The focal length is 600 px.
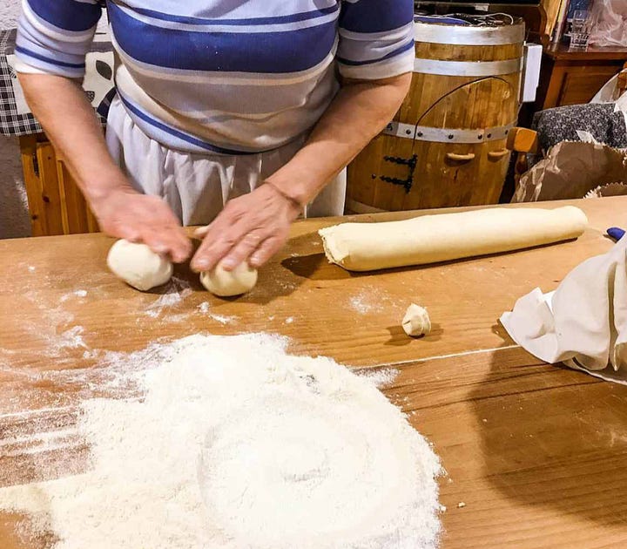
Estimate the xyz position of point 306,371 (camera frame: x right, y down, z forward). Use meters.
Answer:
(-0.01, 0.13, 0.82)

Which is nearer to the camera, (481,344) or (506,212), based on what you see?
(481,344)

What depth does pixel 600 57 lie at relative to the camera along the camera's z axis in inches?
109

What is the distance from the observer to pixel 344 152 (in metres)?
1.05

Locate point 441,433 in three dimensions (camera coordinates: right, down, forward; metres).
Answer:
(0.16, 0.20, 0.75)

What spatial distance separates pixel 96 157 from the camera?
967 mm

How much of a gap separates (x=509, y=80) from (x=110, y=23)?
1332 mm

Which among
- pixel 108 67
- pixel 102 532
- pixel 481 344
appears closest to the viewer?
pixel 102 532

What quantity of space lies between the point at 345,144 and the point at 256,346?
1.35 feet

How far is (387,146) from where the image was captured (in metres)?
1.93

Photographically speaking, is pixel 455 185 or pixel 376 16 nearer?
pixel 376 16

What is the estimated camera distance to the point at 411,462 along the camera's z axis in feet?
2.31

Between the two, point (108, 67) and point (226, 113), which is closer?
point (226, 113)

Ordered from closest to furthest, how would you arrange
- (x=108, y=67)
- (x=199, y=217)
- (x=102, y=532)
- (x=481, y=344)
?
1. (x=102, y=532)
2. (x=481, y=344)
3. (x=199, y=217)
4. (x=108, y=67)

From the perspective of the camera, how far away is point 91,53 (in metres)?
1.71

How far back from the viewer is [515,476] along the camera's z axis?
0.70 m

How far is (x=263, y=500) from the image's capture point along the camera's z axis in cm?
64

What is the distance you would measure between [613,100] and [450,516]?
2.57 metres

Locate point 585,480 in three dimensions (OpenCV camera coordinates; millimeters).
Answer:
(323, 244, 706)

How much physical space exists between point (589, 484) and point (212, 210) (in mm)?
788

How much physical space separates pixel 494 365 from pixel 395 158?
117cm

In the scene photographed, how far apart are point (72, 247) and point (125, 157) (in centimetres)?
20

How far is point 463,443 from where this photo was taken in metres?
0.74
